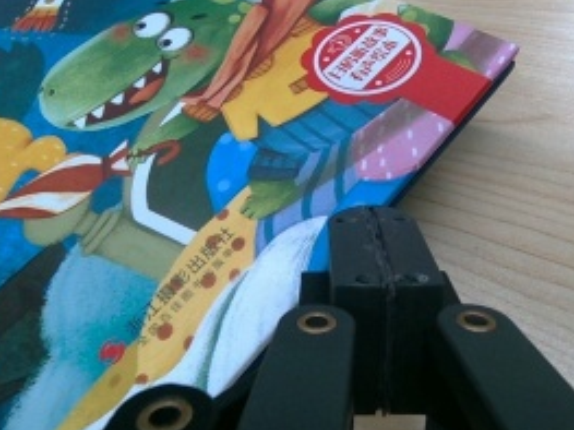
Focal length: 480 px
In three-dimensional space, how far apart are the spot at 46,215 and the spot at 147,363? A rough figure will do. 51 mm
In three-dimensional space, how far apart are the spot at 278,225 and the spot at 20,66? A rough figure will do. 122 mm
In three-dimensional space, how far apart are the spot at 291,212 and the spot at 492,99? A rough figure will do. 92 mm
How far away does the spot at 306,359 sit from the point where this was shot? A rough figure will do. 60 mm
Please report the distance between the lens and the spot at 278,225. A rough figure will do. 104 mm
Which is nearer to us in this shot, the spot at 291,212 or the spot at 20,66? the spot at 291,212
